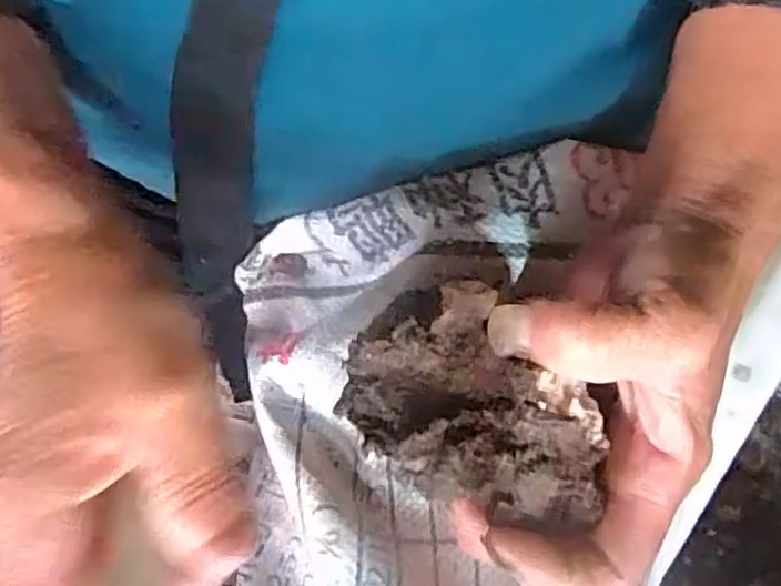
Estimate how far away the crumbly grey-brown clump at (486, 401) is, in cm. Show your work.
Opposite edges: (391, 302), (595, 522)
Actual size ~ 8.9 cm
Apparent size = sqrt((595 - 391)**2 + (522 - 302)**2) = 300 px
Focal length ~ 750 px
Depth = focal length * actual size / apparent size = 750 * 8.9 / 300 = 22.2 cm
